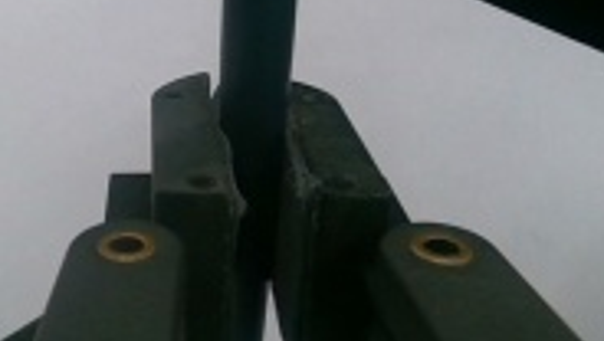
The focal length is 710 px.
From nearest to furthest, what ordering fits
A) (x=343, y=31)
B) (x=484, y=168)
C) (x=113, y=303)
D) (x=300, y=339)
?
(x=113, y=303) < (x=300, y=339) < (x=484, y=168) < (x=343, y=31)

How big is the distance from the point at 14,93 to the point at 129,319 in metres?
0.267

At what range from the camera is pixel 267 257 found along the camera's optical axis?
97mm

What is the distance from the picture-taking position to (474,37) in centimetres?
46.4

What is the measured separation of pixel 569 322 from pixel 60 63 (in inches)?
9.48

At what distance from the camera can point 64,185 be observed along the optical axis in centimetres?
26.5

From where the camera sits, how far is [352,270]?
3.30 inches

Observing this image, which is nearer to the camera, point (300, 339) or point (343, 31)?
point (300, 339)

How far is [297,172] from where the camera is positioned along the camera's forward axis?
8.6 centimetres

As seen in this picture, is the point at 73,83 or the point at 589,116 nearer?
the point at 73,83

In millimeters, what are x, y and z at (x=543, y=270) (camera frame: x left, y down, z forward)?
(-94, 39, 311)

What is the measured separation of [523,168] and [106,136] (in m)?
0.200

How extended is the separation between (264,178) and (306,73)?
29.4 cm

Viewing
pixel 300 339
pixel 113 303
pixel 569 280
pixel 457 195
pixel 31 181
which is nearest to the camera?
pixel 113 303

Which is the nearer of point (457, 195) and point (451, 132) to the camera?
point (457, 195)

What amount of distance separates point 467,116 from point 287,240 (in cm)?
31.5

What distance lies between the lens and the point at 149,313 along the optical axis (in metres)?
0.063

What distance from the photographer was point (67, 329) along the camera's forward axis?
0.197ft

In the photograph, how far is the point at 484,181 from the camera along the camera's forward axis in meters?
0.348

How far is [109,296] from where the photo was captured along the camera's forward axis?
6.5 cm

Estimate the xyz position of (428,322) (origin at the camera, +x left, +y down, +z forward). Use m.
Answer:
(-0.011, 0.013, 0.066)

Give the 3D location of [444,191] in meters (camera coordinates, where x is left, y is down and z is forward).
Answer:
(-0.061, 0.009, 0.335)

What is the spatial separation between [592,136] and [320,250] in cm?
35.6
